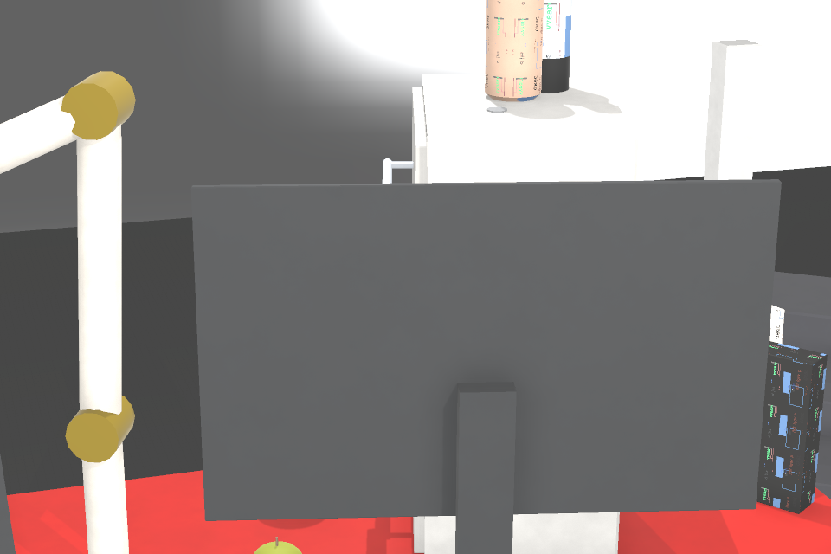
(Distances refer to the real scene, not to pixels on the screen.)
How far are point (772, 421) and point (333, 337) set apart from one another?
0.630m

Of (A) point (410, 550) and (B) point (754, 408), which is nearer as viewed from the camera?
(B) point (754, 408)

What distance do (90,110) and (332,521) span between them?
0.617 m

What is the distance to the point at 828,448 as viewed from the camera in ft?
10.189

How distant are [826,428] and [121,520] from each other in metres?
1.876

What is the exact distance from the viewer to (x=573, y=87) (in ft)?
6.091

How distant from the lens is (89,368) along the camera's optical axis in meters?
1.598

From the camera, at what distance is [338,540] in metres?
1.826

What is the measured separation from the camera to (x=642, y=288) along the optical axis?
5.006ft

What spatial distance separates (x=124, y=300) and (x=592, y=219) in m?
4.114

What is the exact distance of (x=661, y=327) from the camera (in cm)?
154.0

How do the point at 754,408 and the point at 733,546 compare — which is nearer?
the point at 754,408

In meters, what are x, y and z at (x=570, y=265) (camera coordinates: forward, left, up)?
(1.514, -0.148, 0.011)

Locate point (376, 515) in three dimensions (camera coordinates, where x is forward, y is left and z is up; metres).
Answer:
(1.587, 0.039, -0.239)

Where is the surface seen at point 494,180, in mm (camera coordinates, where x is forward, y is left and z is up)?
(1624, -81, 99)

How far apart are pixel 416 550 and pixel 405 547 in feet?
0.129

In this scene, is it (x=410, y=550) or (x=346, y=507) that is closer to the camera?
(x=346, y=507)

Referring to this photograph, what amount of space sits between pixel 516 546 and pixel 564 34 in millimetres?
584

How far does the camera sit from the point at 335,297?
1.511 metres

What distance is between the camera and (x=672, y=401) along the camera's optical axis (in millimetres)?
1565

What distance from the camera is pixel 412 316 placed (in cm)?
152.2
